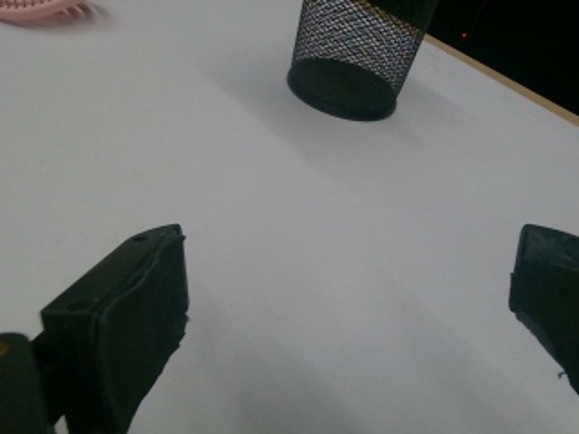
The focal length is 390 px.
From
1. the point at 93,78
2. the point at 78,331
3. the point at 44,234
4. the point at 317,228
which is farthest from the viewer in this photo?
the point at 93,78

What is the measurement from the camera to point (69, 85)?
0.23m

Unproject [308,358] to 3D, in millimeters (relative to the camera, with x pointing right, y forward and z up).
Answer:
(7, 137, -50)

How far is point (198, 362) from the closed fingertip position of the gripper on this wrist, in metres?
0.06

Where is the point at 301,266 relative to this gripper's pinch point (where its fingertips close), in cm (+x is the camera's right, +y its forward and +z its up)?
(-1.1, 5.4, -1.4)

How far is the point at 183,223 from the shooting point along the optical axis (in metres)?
0.17

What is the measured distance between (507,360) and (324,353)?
7.5cm

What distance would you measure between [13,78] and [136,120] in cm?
7.2

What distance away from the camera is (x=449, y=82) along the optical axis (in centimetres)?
35.5

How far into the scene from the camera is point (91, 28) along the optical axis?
28.6cm

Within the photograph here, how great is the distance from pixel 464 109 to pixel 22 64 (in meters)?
0.31

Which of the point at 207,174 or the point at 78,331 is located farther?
the point at 207,174

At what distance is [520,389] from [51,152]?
0.22 m

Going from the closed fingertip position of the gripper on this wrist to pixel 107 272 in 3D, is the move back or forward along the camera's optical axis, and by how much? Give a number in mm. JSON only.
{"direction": "back", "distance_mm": 39}

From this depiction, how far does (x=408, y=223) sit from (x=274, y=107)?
0.386 feet

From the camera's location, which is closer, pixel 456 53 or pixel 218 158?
pixel 218 158

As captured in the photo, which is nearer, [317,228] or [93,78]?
[317,228]

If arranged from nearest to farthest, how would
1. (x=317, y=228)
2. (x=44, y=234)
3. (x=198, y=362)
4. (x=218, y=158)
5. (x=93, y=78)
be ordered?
1. (x=198, y=362)
2. (x=44, y=234)
3. (x=317, y=228)
4. (x=218, y=158)
5. (x=93, y=78)

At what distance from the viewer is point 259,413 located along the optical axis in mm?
122

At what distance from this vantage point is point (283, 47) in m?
0.33

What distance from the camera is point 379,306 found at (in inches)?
6.21

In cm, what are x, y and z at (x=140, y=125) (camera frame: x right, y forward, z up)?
(-7.9, 21.5, 4.9)

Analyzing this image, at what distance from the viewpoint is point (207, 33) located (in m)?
0.32

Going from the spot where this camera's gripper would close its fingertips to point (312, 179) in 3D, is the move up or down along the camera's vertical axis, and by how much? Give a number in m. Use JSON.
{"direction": "up", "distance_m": 0.026}

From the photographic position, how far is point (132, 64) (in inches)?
10.27

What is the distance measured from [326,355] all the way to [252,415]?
0.107 ft

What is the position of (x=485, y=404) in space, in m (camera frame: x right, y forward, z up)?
(0.070, 0.135, -0.067)
